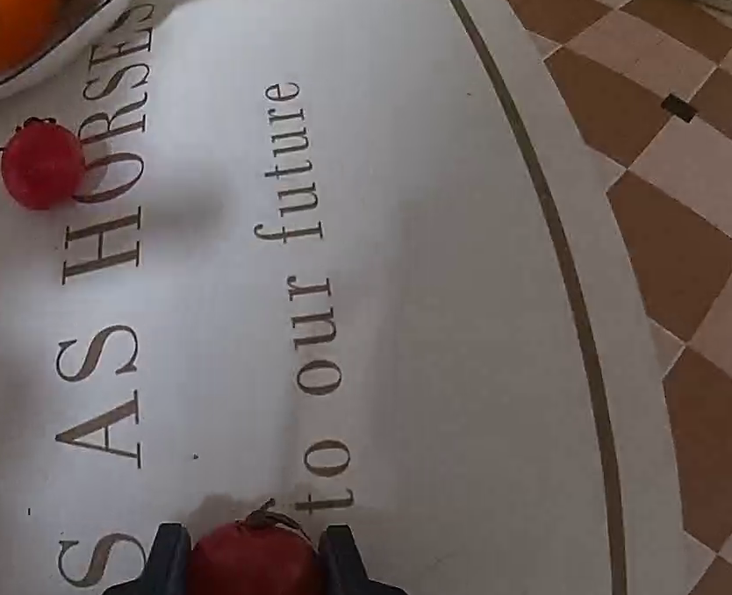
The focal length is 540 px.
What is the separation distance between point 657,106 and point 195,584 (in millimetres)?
218

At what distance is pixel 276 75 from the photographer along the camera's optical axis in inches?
7.21

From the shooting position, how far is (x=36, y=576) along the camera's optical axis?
11.6 centimetres

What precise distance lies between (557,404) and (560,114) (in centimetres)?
10.1

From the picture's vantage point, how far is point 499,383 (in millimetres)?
138

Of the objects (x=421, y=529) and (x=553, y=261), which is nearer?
(x=421, y=529)

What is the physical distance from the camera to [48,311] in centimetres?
14.9

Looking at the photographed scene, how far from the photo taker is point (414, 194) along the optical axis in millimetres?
161

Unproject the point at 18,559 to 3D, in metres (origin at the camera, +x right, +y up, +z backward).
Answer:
(-0.098, -0.073, -0.118)

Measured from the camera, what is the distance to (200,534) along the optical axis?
0.123 metres

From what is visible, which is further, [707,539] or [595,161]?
[595,161]

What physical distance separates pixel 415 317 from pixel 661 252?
8.5cm

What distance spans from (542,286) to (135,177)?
131 millimetres

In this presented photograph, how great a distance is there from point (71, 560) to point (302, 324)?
3.63 inches

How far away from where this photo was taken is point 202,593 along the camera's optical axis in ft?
0.316

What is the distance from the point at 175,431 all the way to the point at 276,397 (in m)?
0.029

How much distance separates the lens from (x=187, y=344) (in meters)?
0.143

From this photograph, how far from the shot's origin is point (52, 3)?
17.1 centimetres

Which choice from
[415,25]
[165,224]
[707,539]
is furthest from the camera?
[415,25]

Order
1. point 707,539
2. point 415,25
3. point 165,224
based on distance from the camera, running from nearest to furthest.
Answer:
point 707,539
point 165,224
point 415,25

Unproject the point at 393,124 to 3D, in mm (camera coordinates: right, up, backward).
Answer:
(11, 57, -172)

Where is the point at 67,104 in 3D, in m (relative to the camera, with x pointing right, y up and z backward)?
(-0.113, 0.083, -0.185)

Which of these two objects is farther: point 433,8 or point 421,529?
point 433,8
